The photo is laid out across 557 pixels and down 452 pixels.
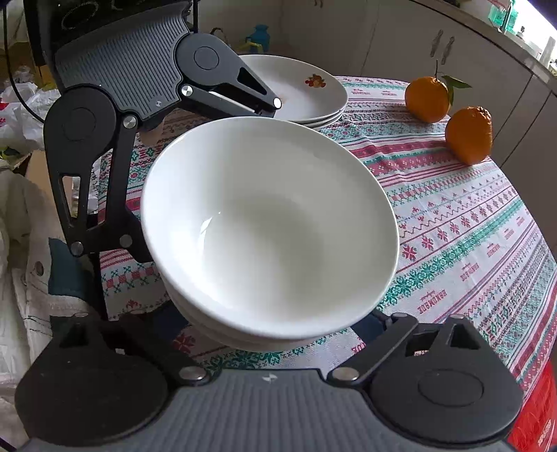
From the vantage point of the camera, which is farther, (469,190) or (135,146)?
(469,190)

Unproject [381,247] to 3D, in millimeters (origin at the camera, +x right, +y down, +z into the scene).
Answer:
(49, 4, 106)

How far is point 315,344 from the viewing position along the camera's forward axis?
16.3 cm

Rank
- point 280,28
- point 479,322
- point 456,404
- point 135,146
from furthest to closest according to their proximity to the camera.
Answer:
point 280,28 > point 135,146 > point 479,322 > point 456,404

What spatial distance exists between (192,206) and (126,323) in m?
0.06

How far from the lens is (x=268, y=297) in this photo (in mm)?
121

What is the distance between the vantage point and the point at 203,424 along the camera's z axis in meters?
0.04

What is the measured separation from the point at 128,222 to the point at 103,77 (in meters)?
0.08

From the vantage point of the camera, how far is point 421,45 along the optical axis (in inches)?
27.67

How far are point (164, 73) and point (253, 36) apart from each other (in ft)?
5.47

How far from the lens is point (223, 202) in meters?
0.13

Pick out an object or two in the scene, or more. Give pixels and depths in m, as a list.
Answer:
- top bowl (272, 226): 0.138 m

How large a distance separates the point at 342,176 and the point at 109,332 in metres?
0.13

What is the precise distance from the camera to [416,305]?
18.3 cm

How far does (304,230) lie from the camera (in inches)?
5.42

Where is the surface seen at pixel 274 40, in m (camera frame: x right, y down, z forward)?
(0.036, -1.411, 1.449)

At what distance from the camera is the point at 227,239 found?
0.13 meters
